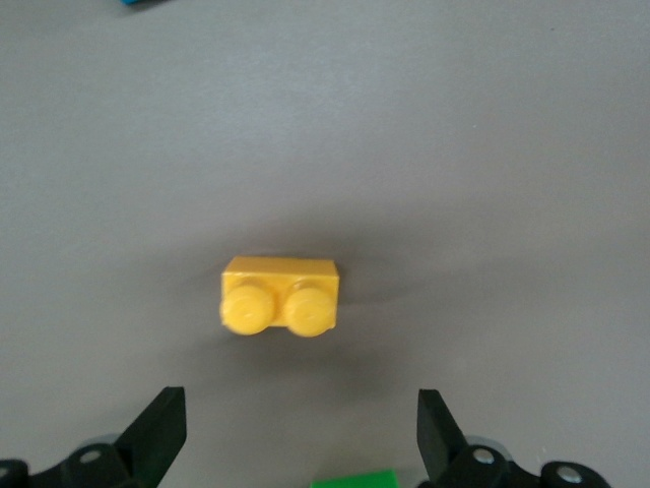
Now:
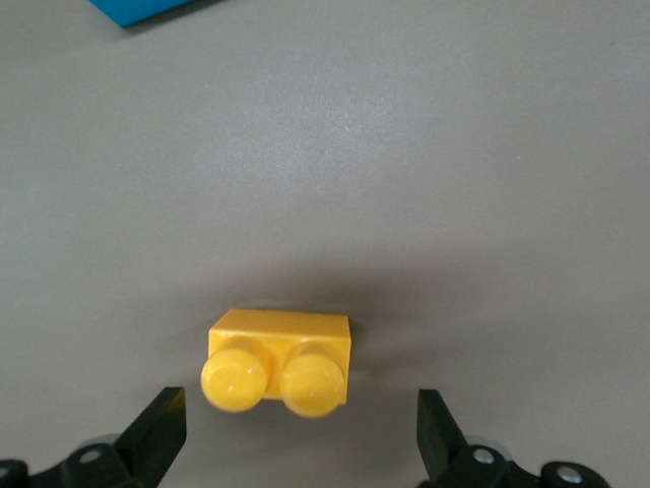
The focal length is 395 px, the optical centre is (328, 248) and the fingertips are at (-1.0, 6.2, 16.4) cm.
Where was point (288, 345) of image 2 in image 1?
[288, 282]
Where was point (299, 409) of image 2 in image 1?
[299, 330]
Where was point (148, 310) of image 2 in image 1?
[164, 260]
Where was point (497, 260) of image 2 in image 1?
[455, 213]
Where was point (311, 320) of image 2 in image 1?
[304, 264]
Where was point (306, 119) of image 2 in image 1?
[296, 92]
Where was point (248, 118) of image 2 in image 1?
[245, 90]
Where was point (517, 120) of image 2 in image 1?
[474, 94]
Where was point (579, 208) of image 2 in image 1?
[522, 170]
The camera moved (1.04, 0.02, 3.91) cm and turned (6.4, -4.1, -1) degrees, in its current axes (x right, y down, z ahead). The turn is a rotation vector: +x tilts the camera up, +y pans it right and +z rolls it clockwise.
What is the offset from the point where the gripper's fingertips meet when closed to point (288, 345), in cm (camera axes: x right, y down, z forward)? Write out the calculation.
Match in image 1: (288, 282)
Lens distortion: small
Corrected for the turn = (288, 282) rotated by (-6.4, 4.1, 1) degrees = (315, 326)
Parallax in x = 315 - 288 = 27 px
Pixels from centre = 315 - 328 = -13 px
Depth = (focal length · move right - pixels from centre · move ahead) / parallax = (395 · 1.04 - (-13) · 3.91) / 27 = (410.8 - (-50.83)) / 27 = 461.63 / 27 = 17.1 cm
Right of the camera = (x - centre x) · depth / focal length = (288 - 328) · 17.1 / 395 = -1.7 cm
Down from the camera = (y - centre y) · depth / focal length = (345 - 248) · 17.1 / 395 = 4.2 cm
Offset = (right, down, depth) - fingertips = (-1.7, 4.2, 17.1) - (-1.0, 6.2, 16.4) = (-0.7, -2.0, 0.7) cm
Between the fingers? no
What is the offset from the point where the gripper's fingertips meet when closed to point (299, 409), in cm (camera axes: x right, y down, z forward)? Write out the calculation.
Match in image 1: (299, 330)
Lens distortion: small
Corrected for the turn = (299, 330) rotated by (-6.4, 4.1, 1) degrees = (325, 377)
Parallax in y = 377 - 409 = -32 px
Pixels from centre = 377 - 248 = 129 px
Depth = (focal length · move down - pixels from centre · move ahead) / parallax = (395 · 0.02 - 129 · 3.91) / (-32) = (7.9 - 504.39) / (-32) = -496.49 / (-32) = 15.5 cm
Right of the camera = (x - centre x) · depth / focal length = (299 - 328) · 15.5 / 395 = -1.1 cm
Down from the camera = (y - centre y) · depth / focal length = (409 - 248) · 15.5 / 395 = 6.3 cm
Offset = (right, down, depth) - fingertips = (-1.1, 6.3, 15.5) - (-1.0, 6.2, 16.4) = (-0.1, 0.1, -0.9) cm
Between the fingers? yes
